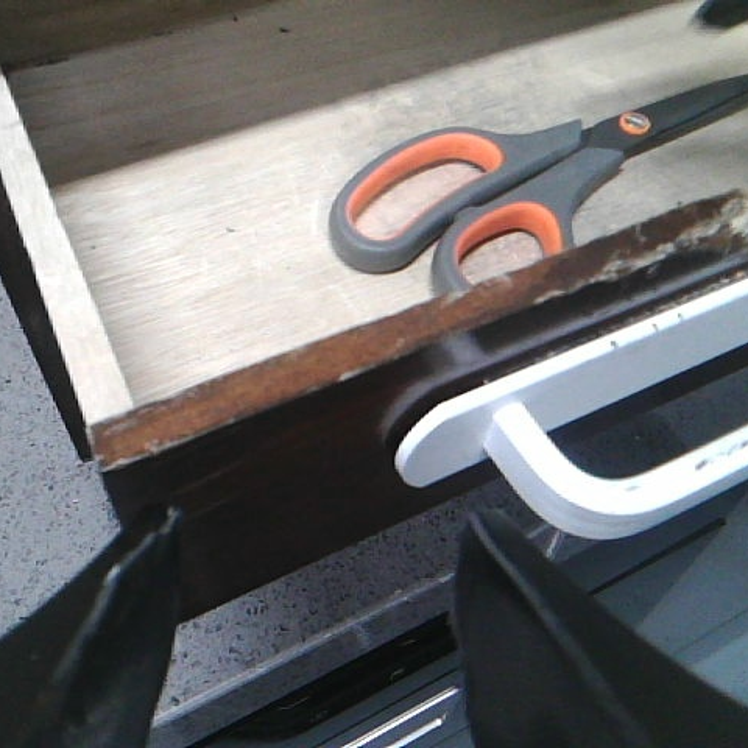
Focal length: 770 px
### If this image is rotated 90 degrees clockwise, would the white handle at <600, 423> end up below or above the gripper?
Below.

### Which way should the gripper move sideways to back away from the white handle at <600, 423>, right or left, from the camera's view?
Left.

